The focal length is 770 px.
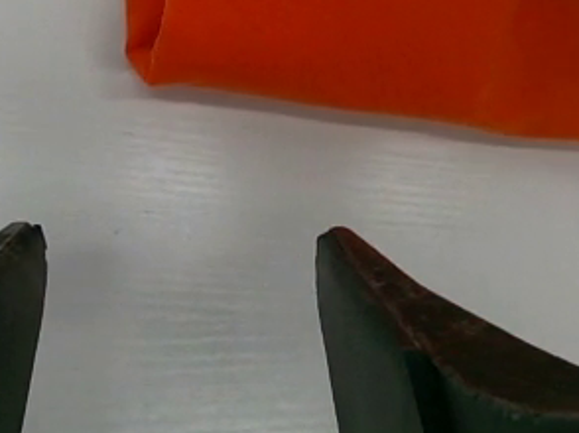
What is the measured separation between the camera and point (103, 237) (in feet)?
0.747

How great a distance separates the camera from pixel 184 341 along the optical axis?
23.7 centimetres

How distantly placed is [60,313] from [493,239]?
152 millimetres

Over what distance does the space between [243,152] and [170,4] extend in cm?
5.7

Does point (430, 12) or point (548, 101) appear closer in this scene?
point (430, 12)

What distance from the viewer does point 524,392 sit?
7.3 centimetres

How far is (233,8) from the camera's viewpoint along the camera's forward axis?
21.2 centimetres

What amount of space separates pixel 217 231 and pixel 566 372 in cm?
16.7

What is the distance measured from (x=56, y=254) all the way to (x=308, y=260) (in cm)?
8.1

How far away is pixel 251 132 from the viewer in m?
0.246

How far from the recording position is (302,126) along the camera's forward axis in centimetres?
25.3

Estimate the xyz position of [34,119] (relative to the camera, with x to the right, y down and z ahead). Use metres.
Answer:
(-0.075, -0.029, 0.220)

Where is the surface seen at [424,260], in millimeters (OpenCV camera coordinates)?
(45, 15, 270)

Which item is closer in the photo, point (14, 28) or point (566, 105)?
point (14, 28)

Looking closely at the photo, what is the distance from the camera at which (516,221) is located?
11.24 inches

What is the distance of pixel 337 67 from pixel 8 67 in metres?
0.096

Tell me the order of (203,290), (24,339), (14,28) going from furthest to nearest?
1. (203,290)
2. (14,28)
3. (24,339)

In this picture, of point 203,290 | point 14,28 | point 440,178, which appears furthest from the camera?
point 440,178

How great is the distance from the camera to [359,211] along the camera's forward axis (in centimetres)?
26.1

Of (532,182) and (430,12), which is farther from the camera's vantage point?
(532,182)

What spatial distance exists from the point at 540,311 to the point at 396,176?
2.94 inches

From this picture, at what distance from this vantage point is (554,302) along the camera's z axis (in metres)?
0.291

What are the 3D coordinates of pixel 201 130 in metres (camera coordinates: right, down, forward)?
(-0.028, -0.027, 0.240)
